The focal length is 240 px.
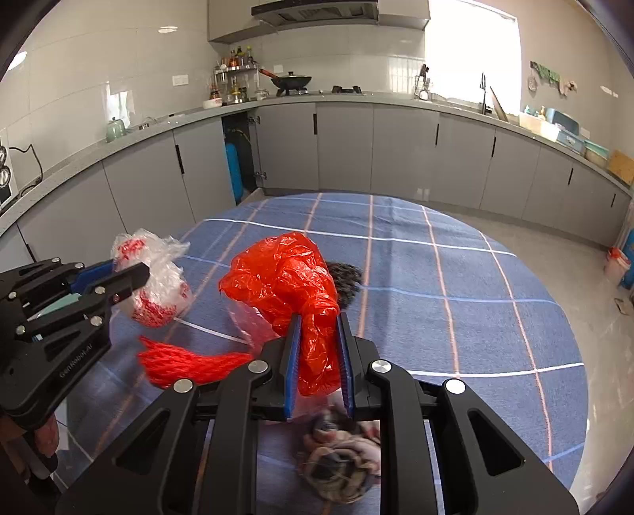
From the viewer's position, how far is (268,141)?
159.9 cm

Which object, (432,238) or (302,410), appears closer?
(302,410)

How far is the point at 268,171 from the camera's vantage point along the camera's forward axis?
1755 millimetres

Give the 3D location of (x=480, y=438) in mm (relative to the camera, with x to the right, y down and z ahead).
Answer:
(47, 51, 44)

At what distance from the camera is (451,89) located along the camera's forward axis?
4.737 feet

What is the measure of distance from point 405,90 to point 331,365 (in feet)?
7.176

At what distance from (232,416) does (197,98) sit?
7.186 ft

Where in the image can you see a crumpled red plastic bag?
(285,273)

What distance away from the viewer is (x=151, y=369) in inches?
5.74

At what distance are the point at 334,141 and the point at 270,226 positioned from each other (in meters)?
1.391

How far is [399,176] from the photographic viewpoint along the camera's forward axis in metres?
1.544

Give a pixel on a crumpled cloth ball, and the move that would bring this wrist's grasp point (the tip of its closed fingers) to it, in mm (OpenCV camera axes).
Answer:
(340, 464), offset (11, 73, -33)

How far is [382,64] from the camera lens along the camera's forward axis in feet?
4.841

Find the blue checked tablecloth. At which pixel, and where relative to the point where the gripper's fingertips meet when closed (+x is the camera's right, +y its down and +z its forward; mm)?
(455, 297), offset (147, 4, 102)

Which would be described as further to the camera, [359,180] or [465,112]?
[359,180]

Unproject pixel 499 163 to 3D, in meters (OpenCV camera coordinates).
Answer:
(1.255, -0.670, 1.246)

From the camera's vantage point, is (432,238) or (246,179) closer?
(432,238)

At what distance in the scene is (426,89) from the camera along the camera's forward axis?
4.880 feet

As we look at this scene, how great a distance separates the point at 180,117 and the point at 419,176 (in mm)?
1479

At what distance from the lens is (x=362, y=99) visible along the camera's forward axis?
127.2 cm
